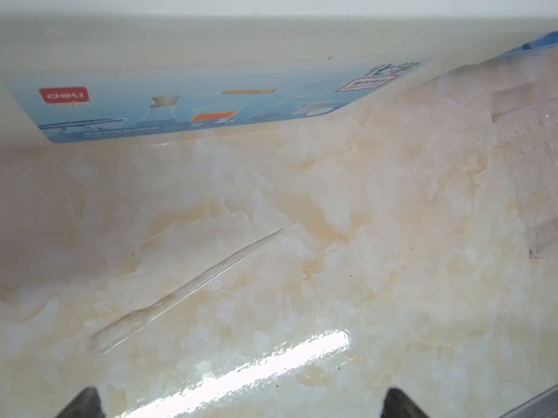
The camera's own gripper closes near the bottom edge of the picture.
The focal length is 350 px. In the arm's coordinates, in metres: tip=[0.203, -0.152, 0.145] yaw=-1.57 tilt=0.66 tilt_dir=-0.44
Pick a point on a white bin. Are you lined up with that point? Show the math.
White bin: at (239, 3)
Spot straight below the gripper: (165, 320)
Offset right in the picture ≈ -0.010 m, ignoring height (the point only appears right of the landing spot because of the viewpoint)
Offset up in the picture ≈ 0.085 m
Picture right, in the arm's axes = (cos(yaw), sin(yaw)) = (cos(-1.57), sin(-1.57)) = (0.001, -1.000)
Picture up, in the arm's axes = (-sin(yaw), cos(yaw)) = (1.000, 0.001)
Move = offset right × picture right + offset up × picture up = -0.010 × (0.001, -1.000) + 0.085 × (1.000, 0.001) = (0.085, 0.010) m
Goal = tip + move = (0.203, -0.152) + (0.085, 0.010) = (0.288, -0.142) m
Distance to move = √(0.085² + 0.010²) = 0.086 m
Lined up (within 0.02 m)? 0.086 ≥ 0.02, so no
